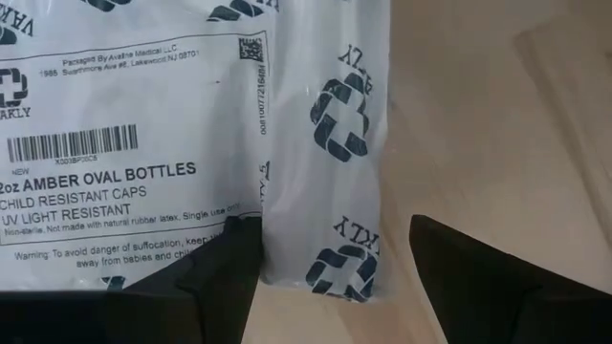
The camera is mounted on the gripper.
**Question:** 30 centimeters — is the surface at (351, 311) closer than that to the camera?
**Answer:** yes

**Question:** Of the surface at (550, 290) and the surface at (16, 86), which has the smaller depth? Use a full sentence.
**Answer:** Depth-wise, of the surface at (550, 290) and the surface at (16, 86), the nearer is the surface at (550, 290).

**Question:** i need the depth for the surface at (354, 139)
[cm] Use a full sentence.
**Answer:** The surface at (354, 139) has a depth from the camera of 9.2 centimeters.

**Question:** For this photo, is the surface at (510, 270) or the surface at (589, 190) closer to the camera? Use a full sentence.
**Answer:** Comparing how far the surface at (510, 270) and the surface at (589, 190) are from the camera, the nearer is the surface at (510, 270).

**Question:** Estimate how far from the lens the surface at (492, 303) is. [cm] Use a full sentence.
**Answer:** The image puts the surface at (492, 303) at a depth of 6.6 centimeters.

